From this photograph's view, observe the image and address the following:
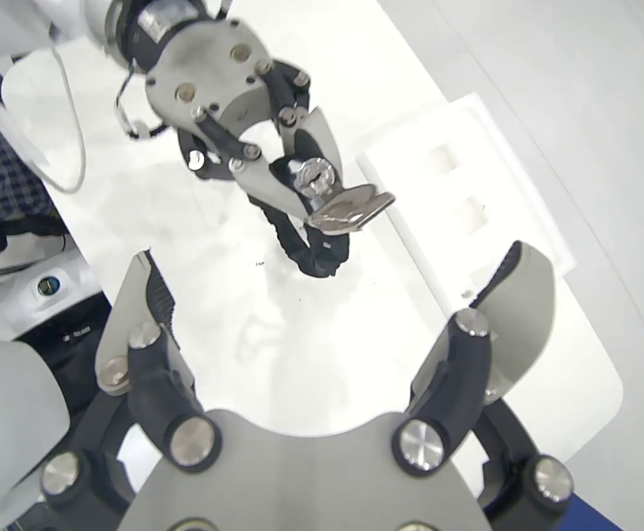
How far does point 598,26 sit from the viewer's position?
46.29 inches

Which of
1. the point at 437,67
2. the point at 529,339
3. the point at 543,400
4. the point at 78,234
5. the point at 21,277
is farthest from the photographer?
the point at 437,67

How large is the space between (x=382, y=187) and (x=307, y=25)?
0.296 m

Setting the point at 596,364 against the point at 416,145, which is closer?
the point at 416,145

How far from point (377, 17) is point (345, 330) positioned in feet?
1.657

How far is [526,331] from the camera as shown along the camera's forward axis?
8.3 cm

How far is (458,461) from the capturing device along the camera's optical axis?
1.539ft

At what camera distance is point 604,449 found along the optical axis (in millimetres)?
1146

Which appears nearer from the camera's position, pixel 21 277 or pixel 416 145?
pixel 416 145

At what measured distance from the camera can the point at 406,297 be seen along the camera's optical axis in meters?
0.461

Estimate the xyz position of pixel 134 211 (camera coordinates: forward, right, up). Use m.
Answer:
(0.424, -0.272, 0.078)

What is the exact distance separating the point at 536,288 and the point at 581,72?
1.733 metres

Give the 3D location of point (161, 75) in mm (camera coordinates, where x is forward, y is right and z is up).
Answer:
(155, -90, 106)

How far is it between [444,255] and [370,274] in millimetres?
108

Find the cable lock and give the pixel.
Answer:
(316, 261)

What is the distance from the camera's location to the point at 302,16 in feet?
1.439

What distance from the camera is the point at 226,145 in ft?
0.520

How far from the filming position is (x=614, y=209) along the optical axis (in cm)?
116.1
